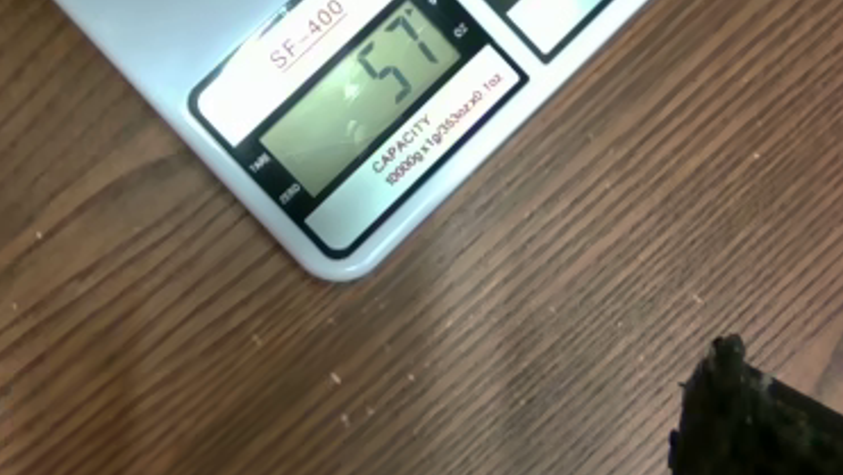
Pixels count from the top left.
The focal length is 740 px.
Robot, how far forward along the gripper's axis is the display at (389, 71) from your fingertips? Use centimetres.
10.0 cm
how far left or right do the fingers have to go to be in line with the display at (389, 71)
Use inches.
0.5 in right
